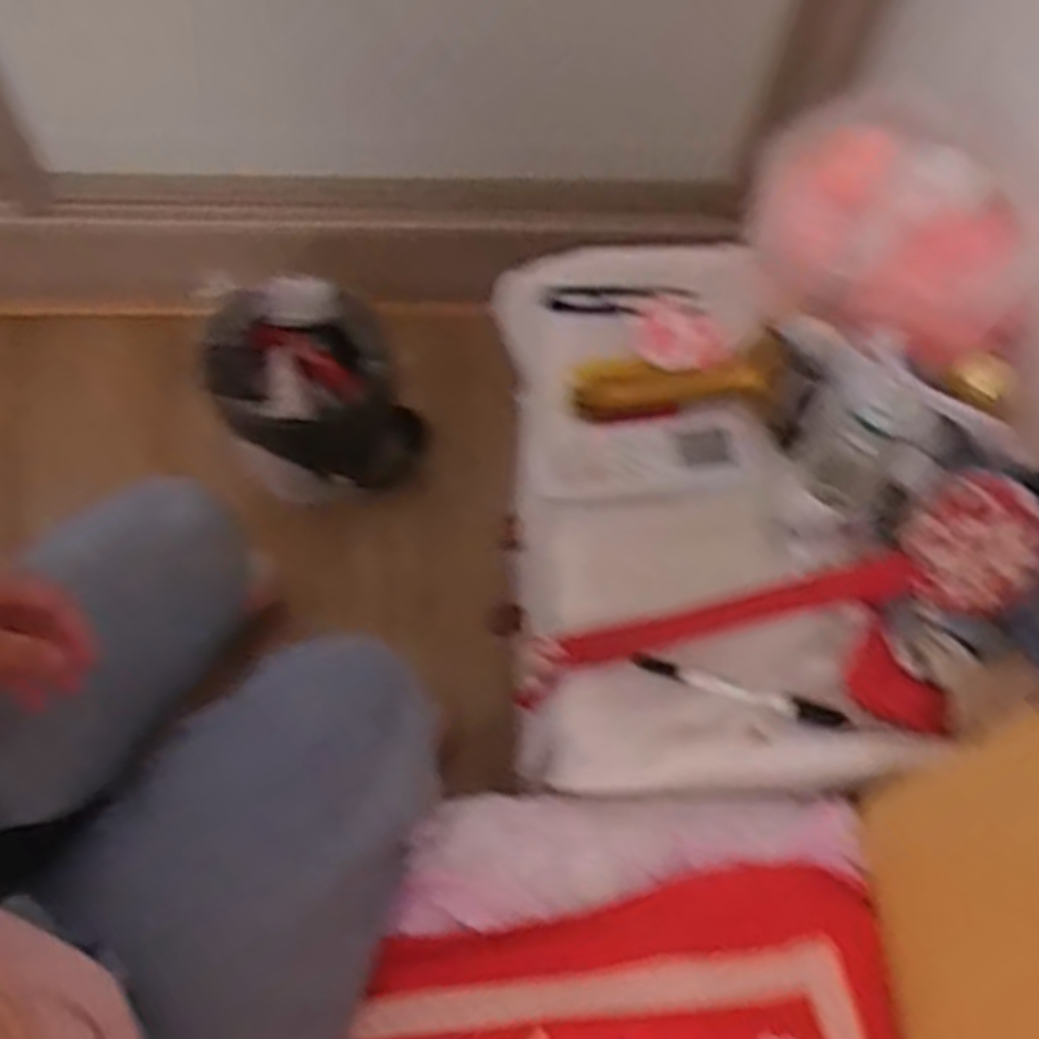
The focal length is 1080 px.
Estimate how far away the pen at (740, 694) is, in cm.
69.3
